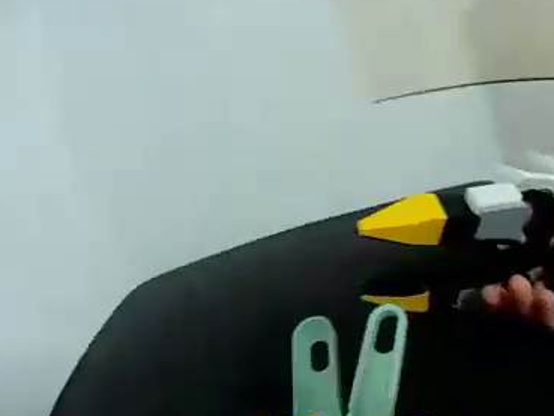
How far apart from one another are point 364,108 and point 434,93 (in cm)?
10.1

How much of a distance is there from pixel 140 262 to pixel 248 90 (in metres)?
0.376

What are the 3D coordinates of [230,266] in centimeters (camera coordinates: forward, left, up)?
(45.8, 6.9, -8.2)

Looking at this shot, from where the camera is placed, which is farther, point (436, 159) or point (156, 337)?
point (436, 159)

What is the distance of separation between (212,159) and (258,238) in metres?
0.146

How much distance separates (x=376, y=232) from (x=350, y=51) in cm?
32.1

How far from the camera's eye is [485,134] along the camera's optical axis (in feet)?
1.248

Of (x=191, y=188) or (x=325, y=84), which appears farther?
(x=191, y=188)

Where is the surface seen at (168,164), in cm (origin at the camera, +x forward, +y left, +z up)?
(50.0, 18.0, 7.6)

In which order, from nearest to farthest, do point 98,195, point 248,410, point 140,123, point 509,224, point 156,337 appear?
point 509,224, point 248,410, point 156,337, point 140,123, point 98,195

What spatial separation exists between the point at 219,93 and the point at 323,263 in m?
0.288

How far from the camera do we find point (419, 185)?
431mm

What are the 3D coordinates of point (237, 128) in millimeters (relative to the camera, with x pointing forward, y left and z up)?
(459, 61, 118)

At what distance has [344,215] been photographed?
46.0 cm

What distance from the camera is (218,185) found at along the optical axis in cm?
49.8

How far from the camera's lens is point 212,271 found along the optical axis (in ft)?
1.561

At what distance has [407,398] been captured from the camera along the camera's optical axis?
14.9 centimetres

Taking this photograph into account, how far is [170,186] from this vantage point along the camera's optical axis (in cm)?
51.5

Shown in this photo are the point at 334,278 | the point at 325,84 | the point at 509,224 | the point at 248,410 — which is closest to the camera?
the point at 509,224

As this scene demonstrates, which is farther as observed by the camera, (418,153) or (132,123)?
(132,123)

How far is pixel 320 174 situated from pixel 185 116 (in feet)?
0.753

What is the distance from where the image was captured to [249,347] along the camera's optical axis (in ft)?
0.879

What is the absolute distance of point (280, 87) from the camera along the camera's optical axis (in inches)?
16.79
